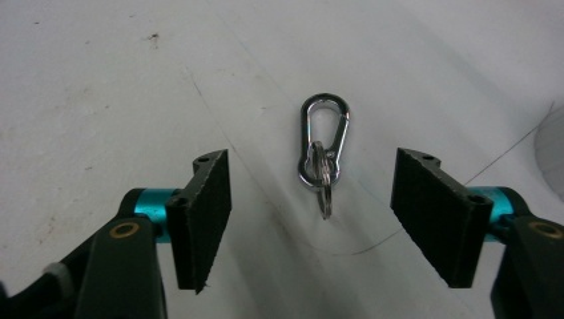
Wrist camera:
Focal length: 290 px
Input: Using depth, how far is the spot at pixel <421, 104> from the silver carabiner at <325, 136>?
Output: 4.7 cm.
Input: In terms of distance from the camera, does the spot at pixel <298, 291> exceed the silver carabiner at <325, 136>? (Y/N)
Output: N.
Input: Distance from camera: which is greater, the spot at pixel <369, 281> or the spot at pixel <182, 212>?
Output: The spot at pixel <369, 281>.
Input: How far away from the viewer does the spot at pixel <262, 227> sit?
Output: 12.0 cm.
